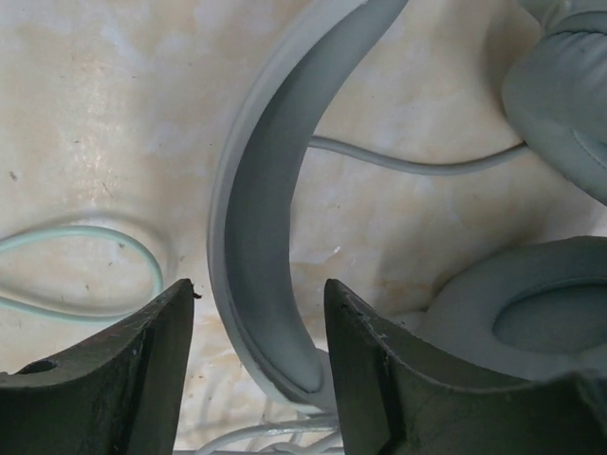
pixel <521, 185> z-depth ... 200 mm.
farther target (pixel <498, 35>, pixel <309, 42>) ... Pixel <498, 35>.
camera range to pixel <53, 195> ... 146 mm.
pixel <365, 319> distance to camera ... 104 mm.
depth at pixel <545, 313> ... 174 mm.
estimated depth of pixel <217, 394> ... 206 mm.
